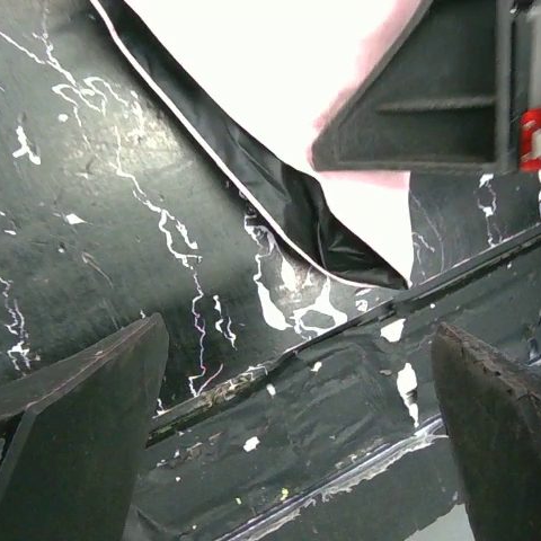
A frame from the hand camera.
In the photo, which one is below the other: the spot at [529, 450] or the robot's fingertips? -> the spot at [529, 450]
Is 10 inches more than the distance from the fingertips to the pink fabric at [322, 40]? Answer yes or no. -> yes
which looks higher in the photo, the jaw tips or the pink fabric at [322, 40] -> the pink fabric at [322, 40]
